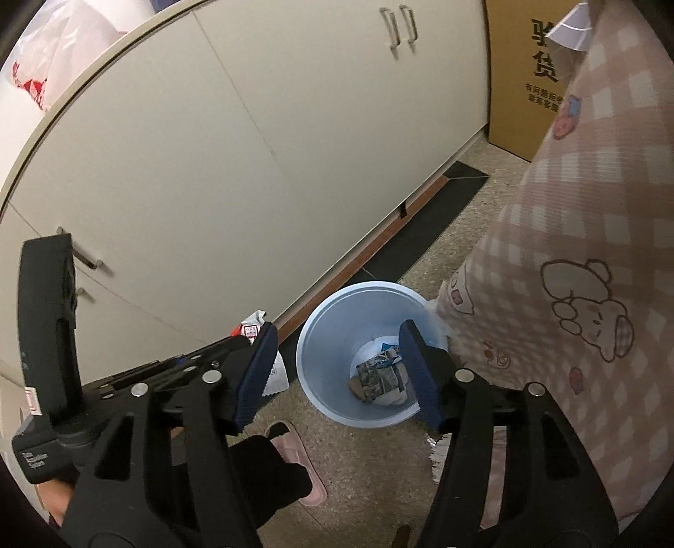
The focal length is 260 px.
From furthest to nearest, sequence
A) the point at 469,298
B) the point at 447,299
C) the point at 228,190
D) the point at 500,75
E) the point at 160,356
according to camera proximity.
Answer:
the point at 500,75 → the point at 160,356 → the point at 228,190 → the point at 447,299 → the point at 469,298

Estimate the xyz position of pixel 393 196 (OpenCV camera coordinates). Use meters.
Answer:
(0.157, -0.184, 0.728)

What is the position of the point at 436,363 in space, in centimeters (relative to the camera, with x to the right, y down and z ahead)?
(3.5, 3.7, 8.4)

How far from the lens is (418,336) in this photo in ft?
0.333

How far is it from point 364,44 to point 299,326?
0.742 meters

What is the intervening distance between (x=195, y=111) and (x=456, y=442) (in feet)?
1.387

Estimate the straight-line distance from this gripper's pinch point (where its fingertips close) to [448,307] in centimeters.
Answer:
19.1

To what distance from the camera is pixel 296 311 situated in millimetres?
736

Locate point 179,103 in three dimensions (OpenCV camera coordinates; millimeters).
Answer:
(-223, -217, 262)

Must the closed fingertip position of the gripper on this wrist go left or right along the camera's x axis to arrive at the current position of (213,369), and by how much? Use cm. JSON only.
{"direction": "left", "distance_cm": 4.6}

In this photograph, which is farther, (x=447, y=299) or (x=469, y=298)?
(x=447, y=299)

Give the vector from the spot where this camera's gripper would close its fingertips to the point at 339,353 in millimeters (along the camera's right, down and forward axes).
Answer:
(0, 175, 438)

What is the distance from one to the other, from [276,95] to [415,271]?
58.2cm

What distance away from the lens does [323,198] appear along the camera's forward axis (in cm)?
55.9

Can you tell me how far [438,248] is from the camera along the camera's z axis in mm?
748

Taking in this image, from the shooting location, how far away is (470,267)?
0.201 metres

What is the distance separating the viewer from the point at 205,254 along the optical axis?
1.436 ft

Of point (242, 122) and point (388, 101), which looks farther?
point (388, 101)

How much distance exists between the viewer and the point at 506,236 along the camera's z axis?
0.136 meters

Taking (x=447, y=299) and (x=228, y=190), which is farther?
(x=228, y=190)

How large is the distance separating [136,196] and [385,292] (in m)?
0.442

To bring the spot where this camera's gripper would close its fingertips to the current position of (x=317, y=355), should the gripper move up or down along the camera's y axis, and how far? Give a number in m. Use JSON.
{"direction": "down", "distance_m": 0.147}

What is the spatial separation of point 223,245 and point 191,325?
20.8cm

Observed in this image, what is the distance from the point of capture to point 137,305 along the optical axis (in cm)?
37.7

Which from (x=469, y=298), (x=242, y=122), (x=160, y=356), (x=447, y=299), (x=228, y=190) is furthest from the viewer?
(x=160, y=356)

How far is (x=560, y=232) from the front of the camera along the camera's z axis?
0.283 feet

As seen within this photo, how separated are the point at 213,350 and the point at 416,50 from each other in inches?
27.33
